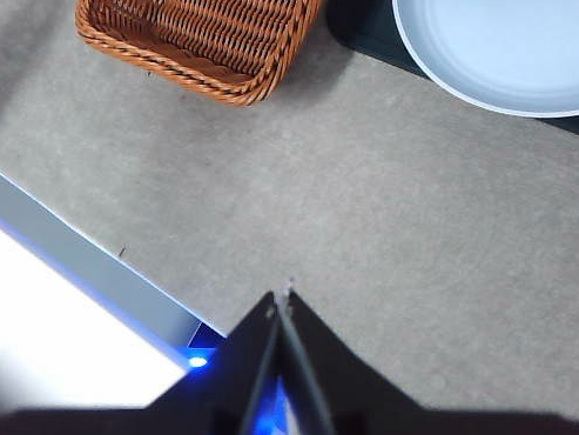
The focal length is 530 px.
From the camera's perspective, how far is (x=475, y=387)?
13.30 inches

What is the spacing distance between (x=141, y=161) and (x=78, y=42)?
14.3 centimetres

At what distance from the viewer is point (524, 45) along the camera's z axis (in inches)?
13.84

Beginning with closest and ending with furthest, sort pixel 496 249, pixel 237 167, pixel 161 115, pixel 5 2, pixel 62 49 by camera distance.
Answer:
pixel 496 249
pixel 237 167
pixel 161 115
pixel 62 49
pixel 5 2

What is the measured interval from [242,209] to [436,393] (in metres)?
0.19

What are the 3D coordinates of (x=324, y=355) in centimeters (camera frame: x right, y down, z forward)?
(0.6, 2.5, 9.6)

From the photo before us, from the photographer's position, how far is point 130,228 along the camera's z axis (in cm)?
44.1

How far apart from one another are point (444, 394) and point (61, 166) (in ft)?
1.21

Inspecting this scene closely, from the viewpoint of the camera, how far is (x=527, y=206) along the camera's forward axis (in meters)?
0.34

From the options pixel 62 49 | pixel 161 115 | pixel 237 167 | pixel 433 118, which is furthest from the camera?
pixel 62 49

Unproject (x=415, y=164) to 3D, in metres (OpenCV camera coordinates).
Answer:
(0.088, -0.037, 0.370)

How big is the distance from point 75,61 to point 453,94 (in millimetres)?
344

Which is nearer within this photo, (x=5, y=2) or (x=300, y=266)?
(x=300, y=266)

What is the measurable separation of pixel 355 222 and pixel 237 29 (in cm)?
17.9

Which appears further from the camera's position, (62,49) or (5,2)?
(5,2)

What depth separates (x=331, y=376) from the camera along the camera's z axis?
89 millimetres

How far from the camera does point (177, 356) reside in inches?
16.07

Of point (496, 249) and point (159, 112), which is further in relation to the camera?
point (159, 112)

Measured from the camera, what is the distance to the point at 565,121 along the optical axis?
33.8 cm

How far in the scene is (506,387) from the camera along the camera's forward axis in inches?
13.07

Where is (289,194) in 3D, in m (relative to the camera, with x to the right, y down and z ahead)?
(0.000, -0.017, 0.398)

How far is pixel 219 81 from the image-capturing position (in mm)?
354

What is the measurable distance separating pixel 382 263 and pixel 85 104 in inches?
11.97
